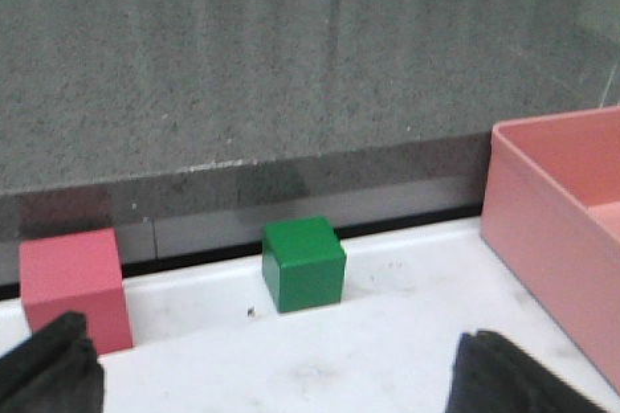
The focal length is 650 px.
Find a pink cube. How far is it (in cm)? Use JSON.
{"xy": [70, 273], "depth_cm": 40.7}
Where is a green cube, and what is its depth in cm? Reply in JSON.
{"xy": [304, 266], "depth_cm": 44.2}
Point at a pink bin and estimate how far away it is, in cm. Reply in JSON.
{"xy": [607, 254], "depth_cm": 39.6}
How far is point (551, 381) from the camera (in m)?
0.090
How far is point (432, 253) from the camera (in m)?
0.525
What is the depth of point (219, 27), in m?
0.644
